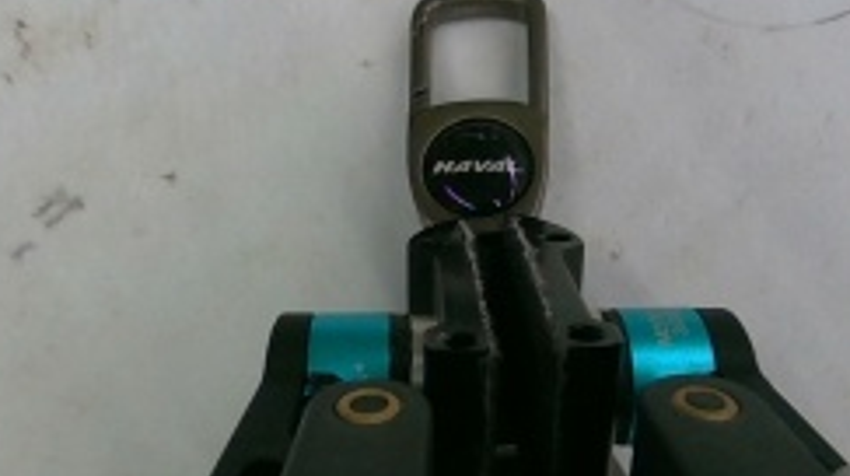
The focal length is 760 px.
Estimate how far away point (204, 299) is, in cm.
12.3
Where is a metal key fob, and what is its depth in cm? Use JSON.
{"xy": [477, 141], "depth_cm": 9.5}
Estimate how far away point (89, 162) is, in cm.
13.0
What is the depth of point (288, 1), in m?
0.129
